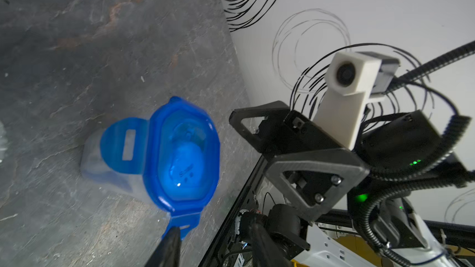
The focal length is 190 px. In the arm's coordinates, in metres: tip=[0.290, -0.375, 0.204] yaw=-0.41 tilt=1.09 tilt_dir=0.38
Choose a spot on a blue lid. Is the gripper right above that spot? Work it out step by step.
Blue lid: at (181, 176)
Spot straight below the gripper: (76, 198)
Offset right in the picture ≈ 0.016 m
Offset up in the picture ≈ 0.024 m
Picture right, in the arm's axes = (cos(yaw), sin(yaw)) = (cos(-0.41), sin(-0.41)) = (0.917, -0.399)
Picture up, in the arm's axes = (-sin(yaw), cos(yaw)) = (0.399, 0.917)
Move = offset right × picture right + offset up × picture up = 0.016 × (0.917, -0.399) + 0.024 × (0.399, 0.917) = (0.024, 0.016) m
Target = tip + move = (0.290, -0.375) + (0.024, 0.016) = (0.314, -0.359) m
Length of the move = √(0.024² + 0.016²) = 0.029 m
Lined up (within 0.02 m)? 0.029 ≥ 0.02, so no
